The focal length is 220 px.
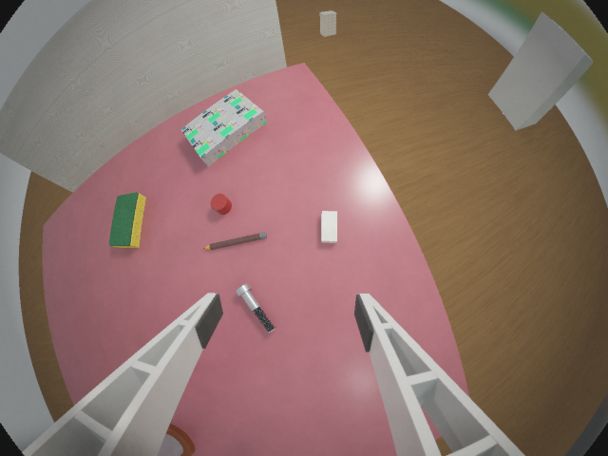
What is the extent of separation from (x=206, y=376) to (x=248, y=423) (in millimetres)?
108

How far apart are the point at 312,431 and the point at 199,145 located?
532 millimetres

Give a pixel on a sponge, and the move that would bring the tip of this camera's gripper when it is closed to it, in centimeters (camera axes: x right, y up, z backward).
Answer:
(127, 220), offset (-32.9, 5.2, -23.2)

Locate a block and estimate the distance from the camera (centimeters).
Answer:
(329, 227), 32.5 centimeters

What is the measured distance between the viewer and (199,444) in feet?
0.830

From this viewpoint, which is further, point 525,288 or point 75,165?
point 525,288

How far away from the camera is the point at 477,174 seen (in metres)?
1.261

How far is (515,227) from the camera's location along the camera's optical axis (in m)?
1.142

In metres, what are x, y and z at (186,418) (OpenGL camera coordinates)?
(-0.219, -0.355, -0.270)

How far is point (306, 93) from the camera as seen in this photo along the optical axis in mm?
414

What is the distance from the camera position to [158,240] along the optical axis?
1.169 feet

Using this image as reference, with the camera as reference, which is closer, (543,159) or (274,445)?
(274,445)

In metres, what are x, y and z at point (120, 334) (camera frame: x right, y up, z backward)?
(-0.378, -0.220, -0.315)

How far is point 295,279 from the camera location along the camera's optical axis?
12.80 inches

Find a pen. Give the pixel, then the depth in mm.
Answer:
[237, 240], 335 mm

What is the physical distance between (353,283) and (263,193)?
20.2 centimetres

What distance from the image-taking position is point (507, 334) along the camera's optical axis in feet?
3.172

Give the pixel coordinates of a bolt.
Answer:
(254,306)

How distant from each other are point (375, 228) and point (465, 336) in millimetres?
1294

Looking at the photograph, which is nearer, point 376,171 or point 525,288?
point 376,171

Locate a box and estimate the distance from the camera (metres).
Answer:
(223, 126), 0.365 metres

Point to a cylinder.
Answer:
(220,203)

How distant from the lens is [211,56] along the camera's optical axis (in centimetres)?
49.2
